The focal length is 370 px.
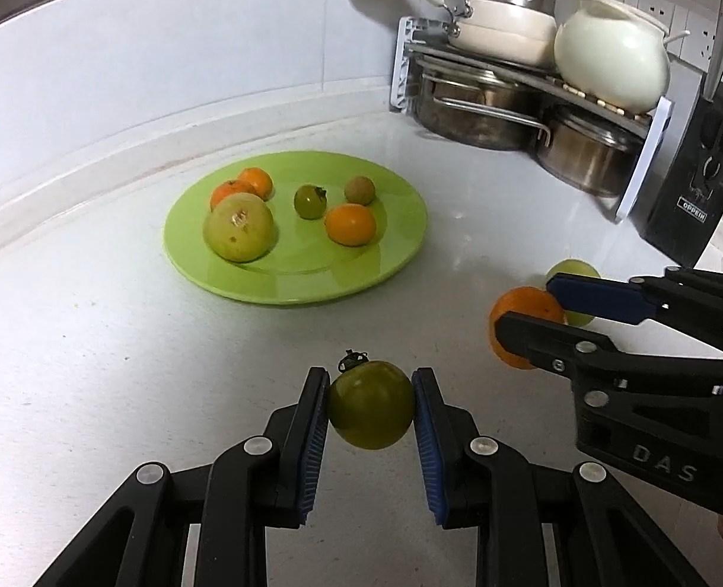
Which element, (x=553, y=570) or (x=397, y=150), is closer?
(x=553, y=570)

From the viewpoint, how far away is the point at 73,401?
6.68 inches

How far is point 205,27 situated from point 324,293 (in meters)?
0.358

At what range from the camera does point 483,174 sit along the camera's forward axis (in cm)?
40.9

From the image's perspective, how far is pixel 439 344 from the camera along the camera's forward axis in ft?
0.741

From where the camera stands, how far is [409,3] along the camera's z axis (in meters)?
0.447

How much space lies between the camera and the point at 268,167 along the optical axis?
1.150ft

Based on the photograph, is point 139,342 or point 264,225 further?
point 264,225

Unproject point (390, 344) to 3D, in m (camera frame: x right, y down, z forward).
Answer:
(0.018, 0.031, 0.224)

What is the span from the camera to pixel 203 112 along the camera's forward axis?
1.254 ft

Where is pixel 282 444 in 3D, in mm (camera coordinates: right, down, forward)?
(-19, 37, 81)

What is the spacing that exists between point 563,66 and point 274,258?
1.296 feet

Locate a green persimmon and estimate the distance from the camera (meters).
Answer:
[372,405], 0.102 meters

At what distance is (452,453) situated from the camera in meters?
0.077

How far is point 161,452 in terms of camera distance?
16.0 centimetres

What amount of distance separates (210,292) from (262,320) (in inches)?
1.55

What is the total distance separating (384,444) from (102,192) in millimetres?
422

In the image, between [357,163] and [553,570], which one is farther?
[357,163]
